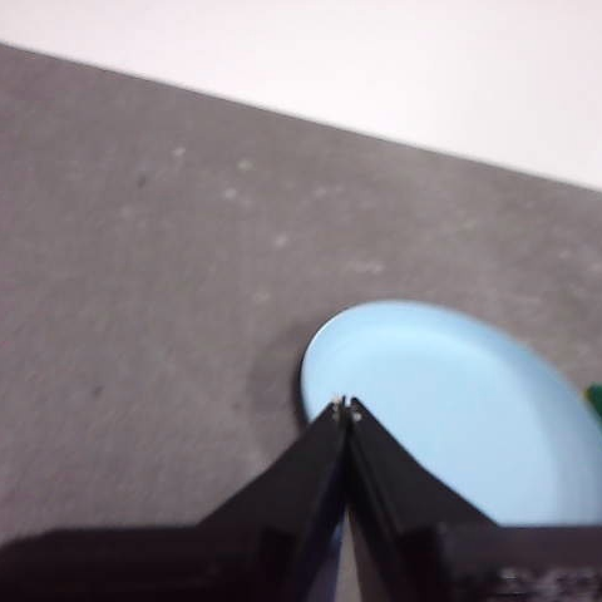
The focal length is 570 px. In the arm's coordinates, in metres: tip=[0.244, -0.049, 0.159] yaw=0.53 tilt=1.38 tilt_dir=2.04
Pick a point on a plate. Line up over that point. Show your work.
Plate: at (477, 406)
Where the gripper would land: below the picture
Gap right in the picture: about 0.137 m
Gap up in the picture: about 0.192 m
Picture right, in the arm's axes = (cos(yaw), sin(yaw)) = (cos(0.53), sin(0.53)) = (0.863, 0.506)
Picture up, in the arm's axes = (-sin(yaw), cos(yaw)) = (-0.506, 0.863)
Move = gap right * picture right + gap up * picture up = 0.137 * (0.863, 0.506) + 0.192 * (-0.506, 0.863) = (0.021, 0.235) m
Goal = tip + move = (0.244, -0.049) + (0.021, 0.235) = (0.265, 0.186) m
Length of the move = sqrt(0.021^2 + 0.235^2) = 0.236 m
Lined up already (within 0.02 m)? 0.236 >= 0.02, so no
